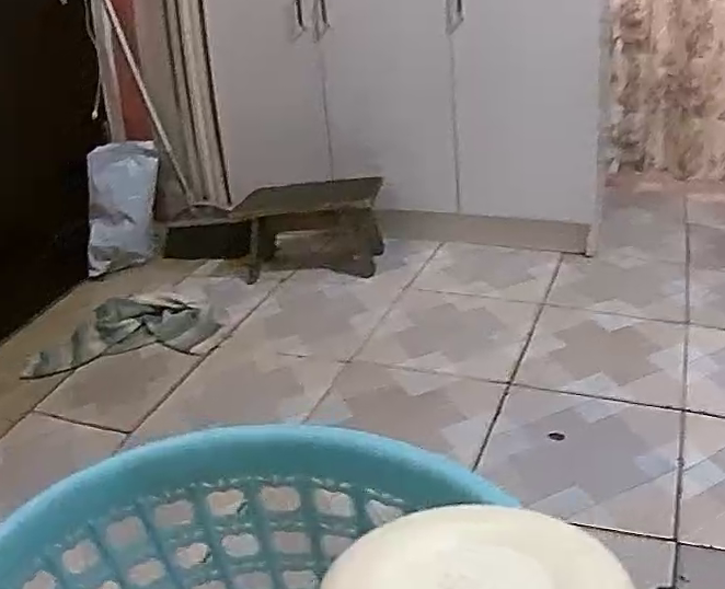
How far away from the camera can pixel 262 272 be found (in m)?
1.682

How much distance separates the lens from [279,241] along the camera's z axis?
176.0 cm

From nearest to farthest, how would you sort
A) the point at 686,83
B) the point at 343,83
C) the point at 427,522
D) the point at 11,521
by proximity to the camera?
the point at 427,522 < the point at 11,521 < the point at 343,83 < the point at 686,83

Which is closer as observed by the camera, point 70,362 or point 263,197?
point 70,362

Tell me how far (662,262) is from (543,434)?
28.78 inches

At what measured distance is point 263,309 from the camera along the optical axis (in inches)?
59.10

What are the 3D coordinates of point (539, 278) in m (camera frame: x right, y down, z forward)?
(0.393, -0.041, 1.486)

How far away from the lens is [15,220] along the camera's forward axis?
62.10 inches

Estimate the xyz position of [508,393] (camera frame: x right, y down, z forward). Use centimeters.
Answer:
(24.6, 16.6, 111.5)

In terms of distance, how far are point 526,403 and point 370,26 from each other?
96.1cm

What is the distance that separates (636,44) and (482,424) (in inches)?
55.13

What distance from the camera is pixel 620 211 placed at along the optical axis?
71.53 inches

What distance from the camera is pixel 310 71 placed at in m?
1.625

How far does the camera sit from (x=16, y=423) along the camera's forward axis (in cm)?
123.8

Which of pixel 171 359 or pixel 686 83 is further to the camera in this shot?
pixel 686 83

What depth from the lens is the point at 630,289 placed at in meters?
1.400

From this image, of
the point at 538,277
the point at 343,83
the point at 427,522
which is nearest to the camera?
the point at 427,522

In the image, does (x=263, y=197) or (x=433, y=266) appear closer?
(x=433, y=266)

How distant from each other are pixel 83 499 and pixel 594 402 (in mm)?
962

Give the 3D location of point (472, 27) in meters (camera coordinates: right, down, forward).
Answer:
(0.224, -0.610, 1.433)

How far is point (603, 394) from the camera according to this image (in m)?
1.077

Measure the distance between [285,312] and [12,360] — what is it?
0.687 meters

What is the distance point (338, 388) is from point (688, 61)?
4.813 ft
